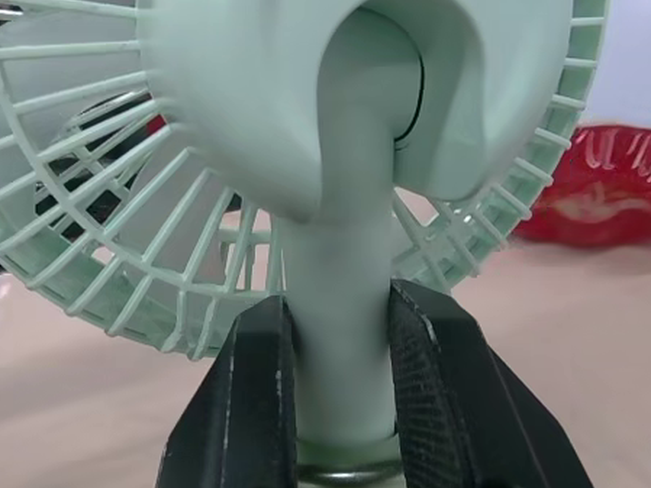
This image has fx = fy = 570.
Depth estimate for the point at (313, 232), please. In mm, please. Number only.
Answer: 80
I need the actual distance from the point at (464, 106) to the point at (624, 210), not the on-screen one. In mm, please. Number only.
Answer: 446
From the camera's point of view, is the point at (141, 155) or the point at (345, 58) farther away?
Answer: point at (141, 155)
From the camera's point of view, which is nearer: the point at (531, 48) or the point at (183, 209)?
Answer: point at (531, 48)
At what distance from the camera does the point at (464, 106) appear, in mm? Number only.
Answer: 69
